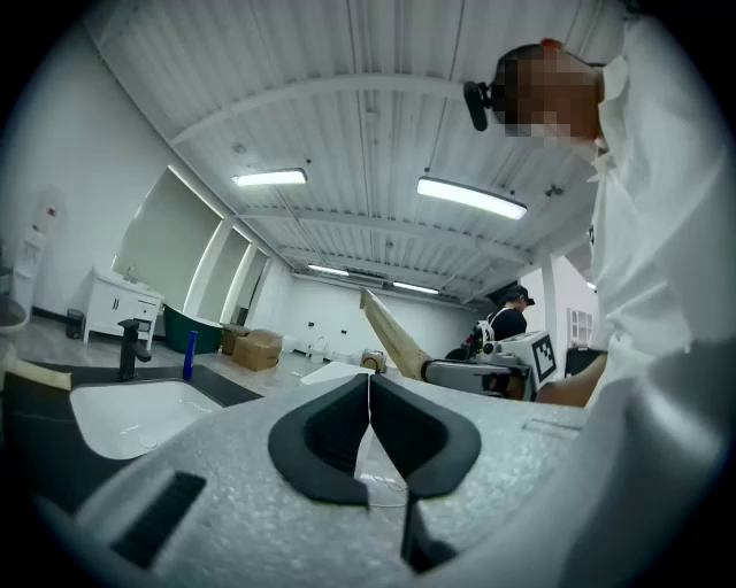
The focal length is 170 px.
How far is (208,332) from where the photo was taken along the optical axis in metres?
2.369

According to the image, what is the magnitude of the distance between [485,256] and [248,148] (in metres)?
4.229

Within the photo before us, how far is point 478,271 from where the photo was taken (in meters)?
3.578

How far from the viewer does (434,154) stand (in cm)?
146.2

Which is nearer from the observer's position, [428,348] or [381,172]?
[381,172]

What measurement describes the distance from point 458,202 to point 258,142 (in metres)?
2.667

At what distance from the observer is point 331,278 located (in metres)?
5.190

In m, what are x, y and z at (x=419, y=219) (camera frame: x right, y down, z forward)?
(0.785, -1.091, 2.527)

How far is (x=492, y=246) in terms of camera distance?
247.2cm

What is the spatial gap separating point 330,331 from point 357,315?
939 mm

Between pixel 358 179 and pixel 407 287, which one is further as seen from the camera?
pixel 407 287

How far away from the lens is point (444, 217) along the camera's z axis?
2.343 m

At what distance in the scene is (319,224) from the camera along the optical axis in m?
3.200

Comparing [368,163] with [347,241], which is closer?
[368,163]

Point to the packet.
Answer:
[393, 333]

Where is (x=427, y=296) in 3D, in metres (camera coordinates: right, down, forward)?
(1.737, 0.197, 4.977)

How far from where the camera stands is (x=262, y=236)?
373.4 cm

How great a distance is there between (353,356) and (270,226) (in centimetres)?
412.2
